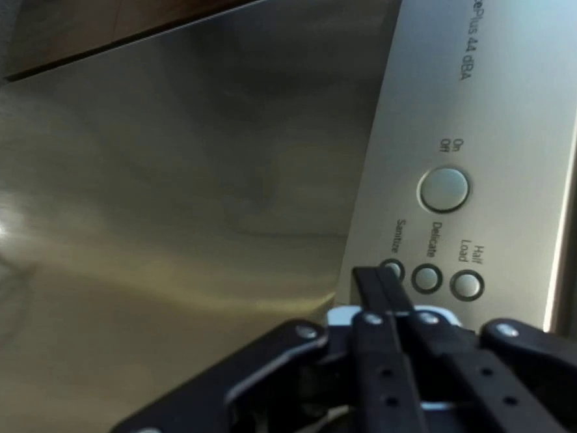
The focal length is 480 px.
At a 5 centimeters opening, is the power button too wide for the gripper fingers? Return a boolean.
=> false
Seen from the wrist camera, is moving the dish washing machine at 162,195 toward the power button a move to the right or to the left?
=> right
To get the power button over to the dish washing machine at 162,195, would it have to move closer to the camera or farther from the camera?
=> farther
